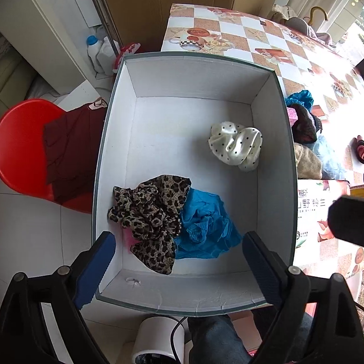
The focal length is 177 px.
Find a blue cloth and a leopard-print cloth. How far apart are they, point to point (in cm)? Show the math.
Blue cloth: at (204, 223), depth ≈ 20.2 cm
Leopard-print cloth: at (151, 214), depth ≈ 19.0 cm
Gap across the image ≈ 6.2 cm
Depth gap = 20.2 - 19.0 = 1.2 cm
Straight-line distance = √(gap across the image² + depth gap²) = √(6.2² + 1.2²) = 6.3 cm
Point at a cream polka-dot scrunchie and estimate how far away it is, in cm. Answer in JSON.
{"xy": [236, 145], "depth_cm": 19.5}
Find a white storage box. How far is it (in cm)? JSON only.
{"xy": [271, 128], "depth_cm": 20.6}
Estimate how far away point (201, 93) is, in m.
0.256
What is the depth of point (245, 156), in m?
0.194
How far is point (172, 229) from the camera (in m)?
0.205
